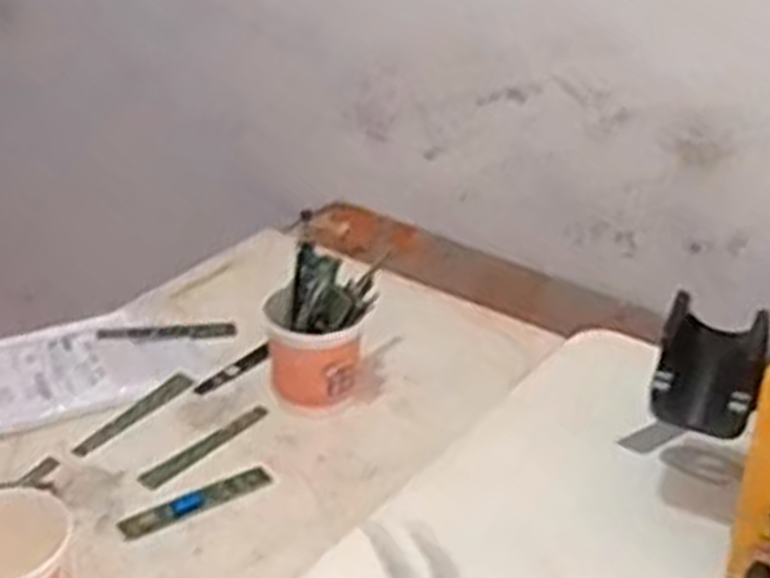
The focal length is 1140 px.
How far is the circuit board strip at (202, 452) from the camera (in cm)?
72.8
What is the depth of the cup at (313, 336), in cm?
74.9
